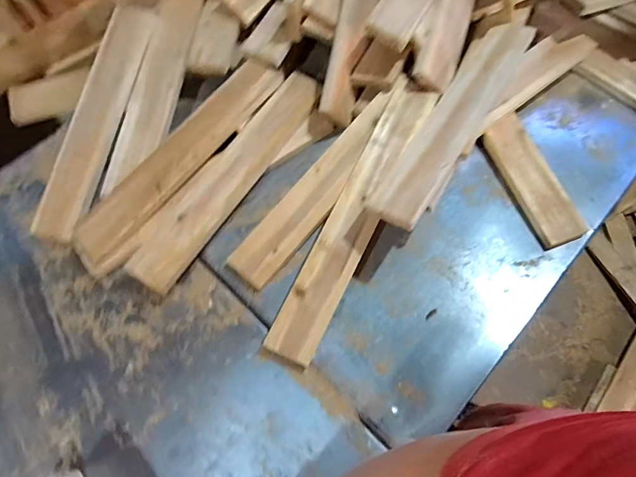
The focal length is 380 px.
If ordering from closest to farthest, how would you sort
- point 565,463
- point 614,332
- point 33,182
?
1. point 565,463
2. point 33,182
3. point 614,332

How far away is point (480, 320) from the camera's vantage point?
616mm

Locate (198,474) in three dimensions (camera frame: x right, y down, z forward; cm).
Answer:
(-17.4, 34.8, 54.6)

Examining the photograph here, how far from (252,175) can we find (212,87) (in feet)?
0.773

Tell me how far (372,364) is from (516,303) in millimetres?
272

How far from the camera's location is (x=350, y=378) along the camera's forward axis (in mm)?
583

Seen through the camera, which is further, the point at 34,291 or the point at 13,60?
the point at 13,60

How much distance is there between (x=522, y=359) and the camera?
1.332 metres

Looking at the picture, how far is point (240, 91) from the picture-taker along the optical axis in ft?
2.576

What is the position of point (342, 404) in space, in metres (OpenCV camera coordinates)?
(0.039, 0.259, 0.571)

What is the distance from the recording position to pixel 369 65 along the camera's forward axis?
754 millimetres

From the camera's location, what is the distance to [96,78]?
30.58 inches

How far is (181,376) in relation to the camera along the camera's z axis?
60.9cm

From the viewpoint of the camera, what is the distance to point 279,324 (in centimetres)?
60.0

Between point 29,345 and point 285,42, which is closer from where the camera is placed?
point 29,345

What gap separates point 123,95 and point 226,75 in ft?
0.661

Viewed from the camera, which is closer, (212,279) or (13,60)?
(212,279)

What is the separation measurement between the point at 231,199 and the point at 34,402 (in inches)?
17.61

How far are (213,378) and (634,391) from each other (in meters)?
1.429

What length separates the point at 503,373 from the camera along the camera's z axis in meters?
1.306

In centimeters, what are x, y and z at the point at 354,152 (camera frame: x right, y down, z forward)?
(6.9, -15.5, 69.9)

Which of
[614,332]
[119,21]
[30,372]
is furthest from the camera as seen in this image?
[614,332]

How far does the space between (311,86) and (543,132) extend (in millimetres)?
495
